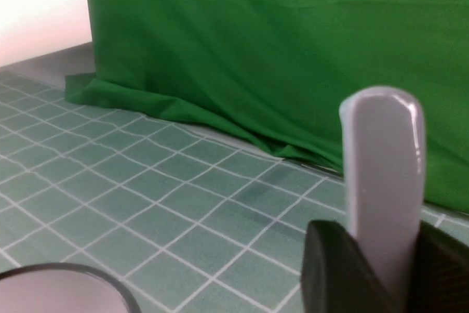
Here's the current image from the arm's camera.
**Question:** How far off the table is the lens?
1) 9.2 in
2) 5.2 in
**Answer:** 1

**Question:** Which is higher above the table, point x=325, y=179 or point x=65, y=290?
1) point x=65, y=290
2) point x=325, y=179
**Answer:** 1

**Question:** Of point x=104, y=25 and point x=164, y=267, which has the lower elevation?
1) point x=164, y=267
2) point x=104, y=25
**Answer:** 1

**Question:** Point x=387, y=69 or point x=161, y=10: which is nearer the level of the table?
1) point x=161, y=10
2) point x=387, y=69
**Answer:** 2

